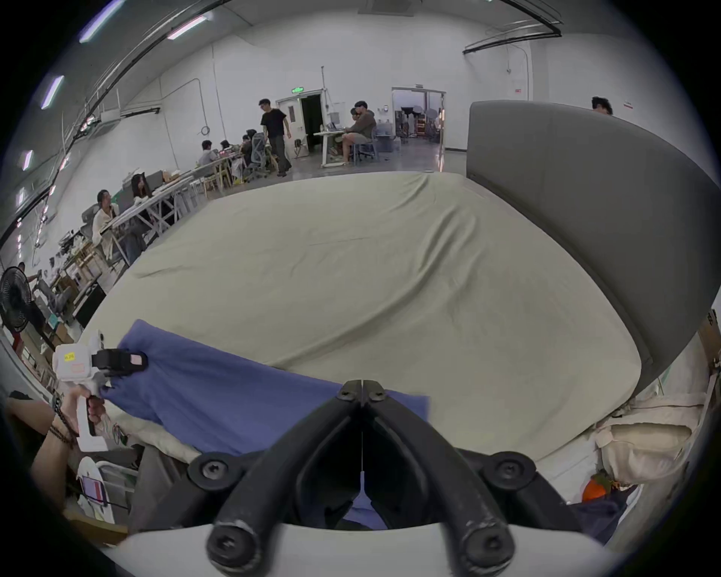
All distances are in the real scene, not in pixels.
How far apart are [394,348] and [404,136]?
7.481 meters

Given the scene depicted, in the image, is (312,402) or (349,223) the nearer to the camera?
(312,402)

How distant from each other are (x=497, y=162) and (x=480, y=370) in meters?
1.054

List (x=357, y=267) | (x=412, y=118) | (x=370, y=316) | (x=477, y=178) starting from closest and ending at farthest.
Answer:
(x=370, y=316) → (x=357, y=267) → (x=477, y=178) → (x=412, y=118)

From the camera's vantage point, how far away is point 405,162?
4.053 m

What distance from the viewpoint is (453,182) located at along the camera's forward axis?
1.014m

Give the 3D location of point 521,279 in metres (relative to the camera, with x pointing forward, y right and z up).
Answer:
(0.424, 0.391, 0.023)

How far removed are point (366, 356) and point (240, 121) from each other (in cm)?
800.0

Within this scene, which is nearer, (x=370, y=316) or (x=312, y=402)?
(x=312, y=402)

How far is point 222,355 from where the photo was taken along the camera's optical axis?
303mm

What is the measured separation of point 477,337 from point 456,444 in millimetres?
186

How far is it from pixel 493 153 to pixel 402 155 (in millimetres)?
4740

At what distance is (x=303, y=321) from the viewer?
0.386 meters

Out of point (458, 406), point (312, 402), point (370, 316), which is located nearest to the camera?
point (312, 402)

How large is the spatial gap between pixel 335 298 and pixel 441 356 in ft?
0.753

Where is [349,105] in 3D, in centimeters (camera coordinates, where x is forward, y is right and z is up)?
(481.9, -33.5, 545.6)

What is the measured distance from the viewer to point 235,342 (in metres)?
0.355

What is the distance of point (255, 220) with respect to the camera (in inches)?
31.07

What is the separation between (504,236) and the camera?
574 mm

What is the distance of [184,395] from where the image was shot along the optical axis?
0.212 m

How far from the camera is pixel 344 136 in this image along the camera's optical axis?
3408 millimetres

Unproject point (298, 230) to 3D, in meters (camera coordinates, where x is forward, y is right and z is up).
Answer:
(0.670, -0.205, 0.192)

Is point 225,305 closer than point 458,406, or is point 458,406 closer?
point 458,406
